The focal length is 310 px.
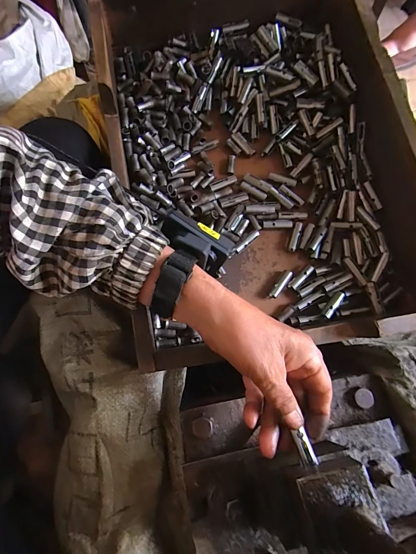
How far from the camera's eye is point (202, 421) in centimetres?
31.9

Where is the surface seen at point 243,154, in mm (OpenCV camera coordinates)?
(44, -168, 413)

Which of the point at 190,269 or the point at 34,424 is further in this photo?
the point at 34,424

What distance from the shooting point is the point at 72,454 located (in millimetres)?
336

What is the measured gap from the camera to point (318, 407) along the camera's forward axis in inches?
10.92

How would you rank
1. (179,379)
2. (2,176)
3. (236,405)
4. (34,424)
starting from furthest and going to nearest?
(34,424)
(179,379)
(236,405)
(2,176)

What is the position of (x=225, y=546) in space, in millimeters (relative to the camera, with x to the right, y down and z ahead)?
(12, 230, 284)

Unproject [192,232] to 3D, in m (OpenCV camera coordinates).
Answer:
(-0.017, -0.043, 0.283)

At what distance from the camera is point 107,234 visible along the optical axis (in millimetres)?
242

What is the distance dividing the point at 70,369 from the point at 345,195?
0.392 m

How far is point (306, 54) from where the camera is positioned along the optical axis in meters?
0.411

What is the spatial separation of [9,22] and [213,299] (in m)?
0.822

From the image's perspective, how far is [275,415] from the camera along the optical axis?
0.278 metres

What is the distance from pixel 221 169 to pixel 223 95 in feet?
0.360

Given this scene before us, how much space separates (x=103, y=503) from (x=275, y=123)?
1.616 ft

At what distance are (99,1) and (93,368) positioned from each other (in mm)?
438

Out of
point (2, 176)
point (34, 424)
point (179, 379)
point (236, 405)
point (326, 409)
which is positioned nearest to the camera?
point (2, 176)

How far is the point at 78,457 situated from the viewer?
0.332 meters

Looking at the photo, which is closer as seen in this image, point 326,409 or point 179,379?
point 326,409

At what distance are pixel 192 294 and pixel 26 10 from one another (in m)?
0.731

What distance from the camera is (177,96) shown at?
0.400 m

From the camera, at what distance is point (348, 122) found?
407mm
